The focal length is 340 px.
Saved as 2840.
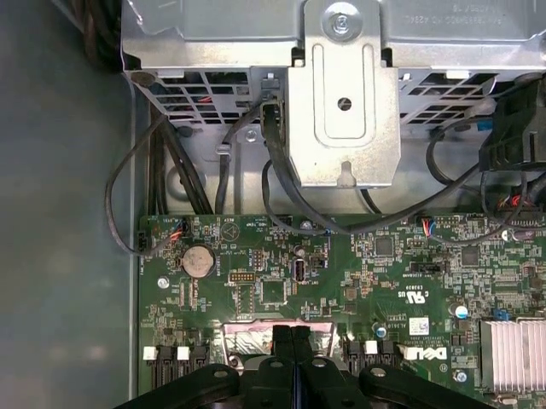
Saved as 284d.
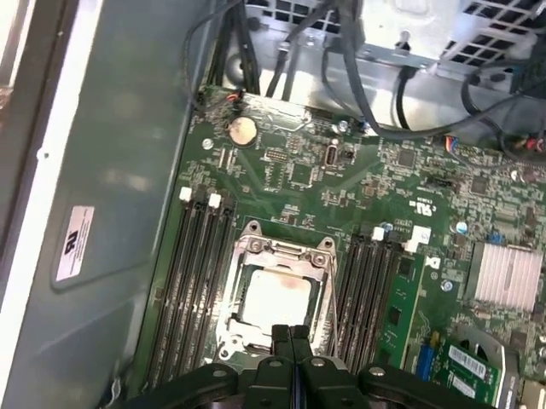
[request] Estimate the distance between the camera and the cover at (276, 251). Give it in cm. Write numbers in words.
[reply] twenty-four centimetres
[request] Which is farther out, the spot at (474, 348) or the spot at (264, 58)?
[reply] the spot at (264, 58)
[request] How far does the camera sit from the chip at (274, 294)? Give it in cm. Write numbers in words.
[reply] twenty-four centimetres
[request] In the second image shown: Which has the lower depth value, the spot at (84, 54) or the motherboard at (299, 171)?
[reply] the spot at (84, 54)
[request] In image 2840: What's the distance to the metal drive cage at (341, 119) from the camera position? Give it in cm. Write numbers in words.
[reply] fifteen centimetres
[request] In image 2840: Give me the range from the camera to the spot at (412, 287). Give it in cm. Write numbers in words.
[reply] twenty-two centimetres
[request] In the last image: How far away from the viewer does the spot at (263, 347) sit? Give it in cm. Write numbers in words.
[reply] twenty-four centimetres
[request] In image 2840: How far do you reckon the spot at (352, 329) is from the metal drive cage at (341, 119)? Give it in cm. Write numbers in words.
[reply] fourteen centimetres
